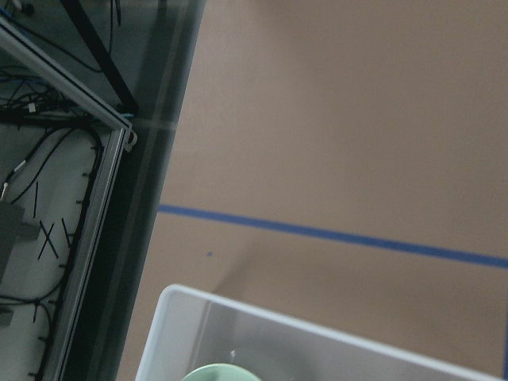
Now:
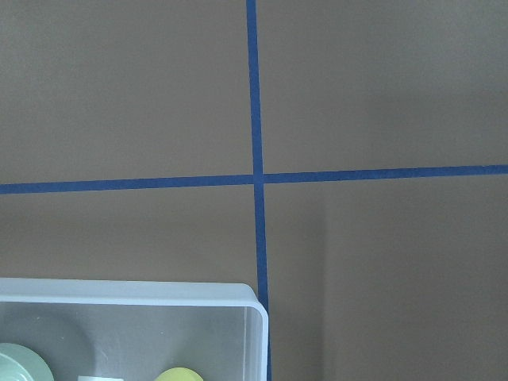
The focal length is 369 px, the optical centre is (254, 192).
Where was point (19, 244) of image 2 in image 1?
[271, 275]
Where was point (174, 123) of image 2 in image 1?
[434, 193]
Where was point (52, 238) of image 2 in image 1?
[302, 277]
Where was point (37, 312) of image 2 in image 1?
[275, 343]
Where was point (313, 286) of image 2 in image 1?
out of view
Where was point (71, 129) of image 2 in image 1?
[335, 183]
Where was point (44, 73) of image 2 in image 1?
[320, 133]
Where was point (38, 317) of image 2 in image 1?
[275, 348]
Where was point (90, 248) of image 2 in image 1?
[335, 295]
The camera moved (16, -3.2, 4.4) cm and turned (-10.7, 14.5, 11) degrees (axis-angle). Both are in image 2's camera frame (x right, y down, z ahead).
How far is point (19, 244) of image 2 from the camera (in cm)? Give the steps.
In image 1: (271, 275)
Lens distortion: small
Corrected for the turn = (271, 275) rotated by (10.7, -14.5, -11) degrees = (187, 210)
Parallax in x = 187 - 19 = 168 px
Pixels from centre = 187 - 254 = -67 px
Depth = (focal length * move right - pixels from centre * move ahead) / parallax = (369 * 16 - (-67) * 4.4) / 168 = (5904 - (-294.8)) / 168 = 6198.8 / 168 = 36.9 cm
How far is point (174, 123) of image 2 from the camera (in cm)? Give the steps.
In image 1: (434, 193)
Lens distortion: small
Corrected for the turn = (434, 193) rotated by (10.7, -14.5, -11) degrees = (323, 102)
Parallax in x = 323 - 174 = 149 px
Pixels from centre = 323 - 254 = 69 px
Depth = (focal length * move right - pixels from centre * move ahead) / parallax = (369 * 16 - 69 * 4.4) / 149 = (5904 - 303.6) / 149 = 5600.4 / 149 = 37.6 cm
